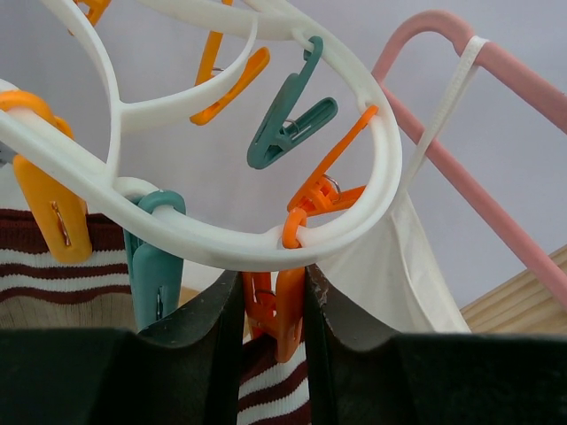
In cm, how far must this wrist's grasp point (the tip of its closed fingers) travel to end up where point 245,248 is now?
5.9

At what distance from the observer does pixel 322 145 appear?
50.3 cm

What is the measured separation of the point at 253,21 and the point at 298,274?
106 millimetres

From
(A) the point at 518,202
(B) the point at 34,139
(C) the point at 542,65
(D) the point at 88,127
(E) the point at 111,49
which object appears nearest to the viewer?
(B) the point at 34,139

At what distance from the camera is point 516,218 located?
52.3 centimetres

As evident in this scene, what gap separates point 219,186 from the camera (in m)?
0.60

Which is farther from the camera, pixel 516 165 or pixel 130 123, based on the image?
pixel 516 165

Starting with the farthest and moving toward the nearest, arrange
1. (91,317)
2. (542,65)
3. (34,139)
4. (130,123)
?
1. (542,65)
2. (91,317)
3. (130,123)
4. (34,139)

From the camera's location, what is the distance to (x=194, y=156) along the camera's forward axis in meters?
0.56

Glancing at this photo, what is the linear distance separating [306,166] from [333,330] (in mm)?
469

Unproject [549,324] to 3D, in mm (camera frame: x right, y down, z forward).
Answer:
(152, 62, 195)

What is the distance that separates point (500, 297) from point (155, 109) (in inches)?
9.55

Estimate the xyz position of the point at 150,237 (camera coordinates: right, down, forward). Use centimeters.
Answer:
(-3.3, 0.6, 8.5)

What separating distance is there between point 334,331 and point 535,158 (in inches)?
19.87

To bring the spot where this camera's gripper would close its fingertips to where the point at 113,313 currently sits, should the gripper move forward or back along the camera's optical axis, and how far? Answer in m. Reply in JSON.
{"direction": "forward", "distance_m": 0.023}

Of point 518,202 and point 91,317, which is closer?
point 91,317

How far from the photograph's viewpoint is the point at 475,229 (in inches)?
21.89

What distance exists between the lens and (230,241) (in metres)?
0.09

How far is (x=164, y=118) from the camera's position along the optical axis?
110 millimetres

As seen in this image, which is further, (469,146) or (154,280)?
(469,146)

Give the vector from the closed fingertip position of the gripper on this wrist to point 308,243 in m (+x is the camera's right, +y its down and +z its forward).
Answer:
(0.011, -0.012, -0.045)

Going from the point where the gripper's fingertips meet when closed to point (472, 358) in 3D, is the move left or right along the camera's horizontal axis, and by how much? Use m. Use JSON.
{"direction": "right", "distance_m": 0.021}

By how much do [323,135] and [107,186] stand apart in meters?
0.43

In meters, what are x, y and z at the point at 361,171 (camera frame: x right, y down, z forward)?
(0.116, -0.066, 0.520)

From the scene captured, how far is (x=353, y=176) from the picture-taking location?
1.741 feet

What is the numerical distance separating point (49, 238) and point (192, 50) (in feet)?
1.27

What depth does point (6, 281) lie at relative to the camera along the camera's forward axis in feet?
0.46
